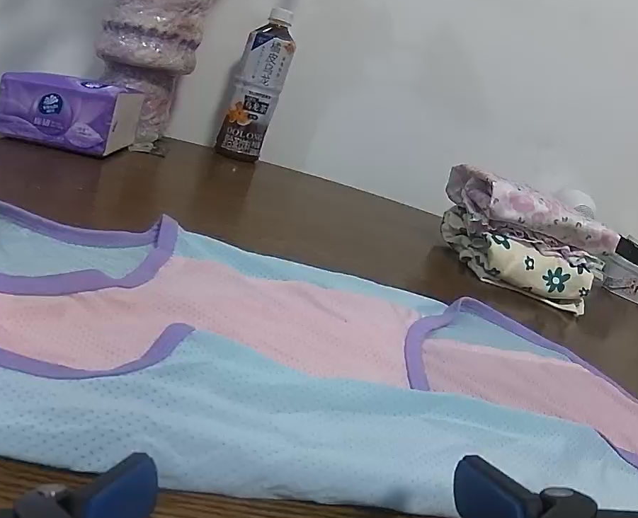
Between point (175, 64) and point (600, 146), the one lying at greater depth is point (600, 146).
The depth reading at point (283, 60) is 0.645 m.
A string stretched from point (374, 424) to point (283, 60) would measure 0.547 m.
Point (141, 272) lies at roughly 0.279 m from the camera.
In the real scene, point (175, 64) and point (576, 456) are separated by 0.580 m, point to point.
